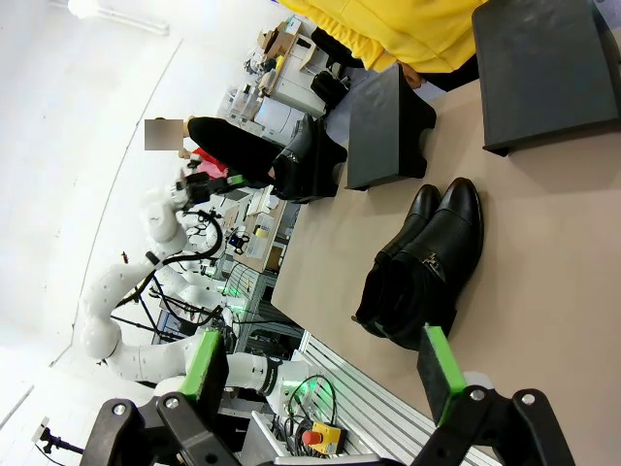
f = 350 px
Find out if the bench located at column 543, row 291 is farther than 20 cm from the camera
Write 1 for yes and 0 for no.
1
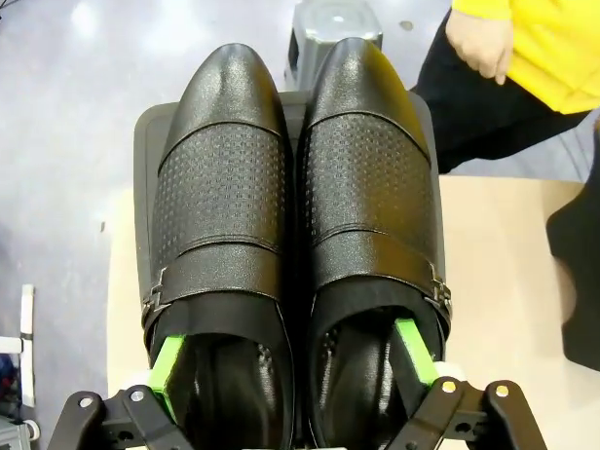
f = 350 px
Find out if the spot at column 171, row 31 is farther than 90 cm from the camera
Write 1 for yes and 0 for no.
1
